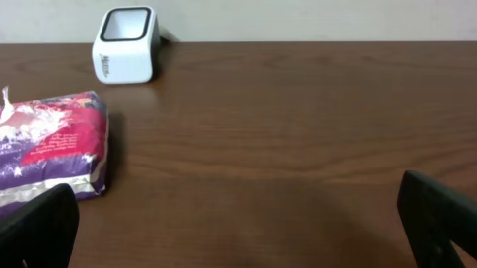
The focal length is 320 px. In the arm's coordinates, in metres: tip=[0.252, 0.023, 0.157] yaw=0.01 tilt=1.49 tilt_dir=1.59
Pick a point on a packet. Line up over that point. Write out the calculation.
Packet: at (34, 146)
Going straight down, the gripper lands: below the image
Gap right in the image ≈ -0.183 m
Gap up in the image ≈ 0.158 m
Image right, in the arm's axes = (cos(yaw), sin(yaw)) = (cos(0.01), sin(0.01)) = (1.000, 0.010)
Image up, in the arm's axes = (-sin(yaw), cos(yaw)) = (-0.010, 1.000)
Move = gap right * image right + gap up * image up = -0.183 * (1.000, 0.010) + 0.158 * (-0.010, 1.000) = (-0.185, 0.156) m
Goal = tip + move = (0.252, 0.023) + (-0.185, 0.156) = (0.067, 0.179) m
Distance to move = sqrt((-0.185)^2 + 0.156^2) = 0.242 m
Already lined up (within 0.02 m)? 0.242 >= 0.02, so no
